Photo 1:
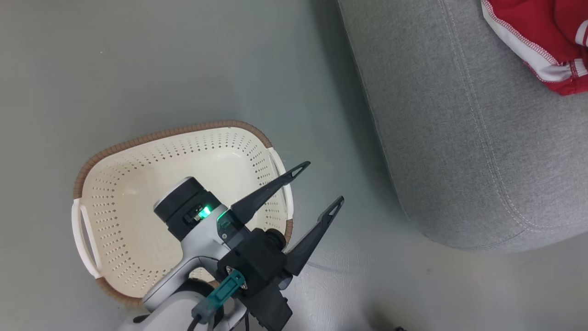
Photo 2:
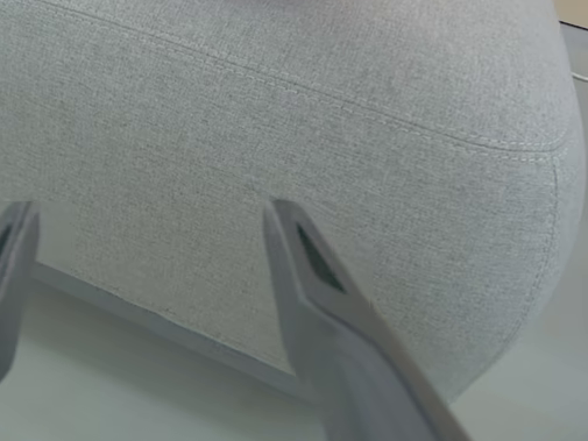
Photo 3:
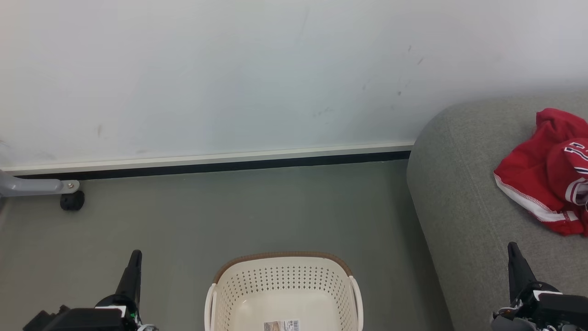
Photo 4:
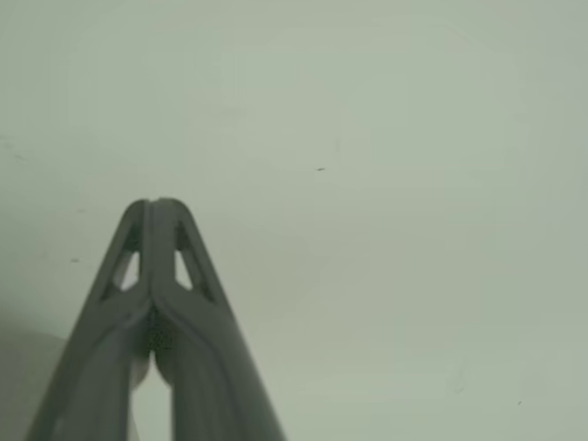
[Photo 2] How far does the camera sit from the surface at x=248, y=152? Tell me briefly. That's 345 mm.
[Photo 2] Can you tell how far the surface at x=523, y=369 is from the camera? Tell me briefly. Depth: 660 mm.
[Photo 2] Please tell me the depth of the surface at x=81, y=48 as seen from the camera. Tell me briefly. It's about 334 mm away.
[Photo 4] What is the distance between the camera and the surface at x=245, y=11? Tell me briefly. It's about 589 mm away.
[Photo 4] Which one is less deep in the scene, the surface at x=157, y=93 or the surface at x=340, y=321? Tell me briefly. It looks like the surface at x=157, y=93 is nearer.
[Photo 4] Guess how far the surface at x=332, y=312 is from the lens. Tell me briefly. Approximately 843 mm.
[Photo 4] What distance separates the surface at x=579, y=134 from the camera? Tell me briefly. About 731 mm.
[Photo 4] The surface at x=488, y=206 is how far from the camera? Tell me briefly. 772 mm from the camera.
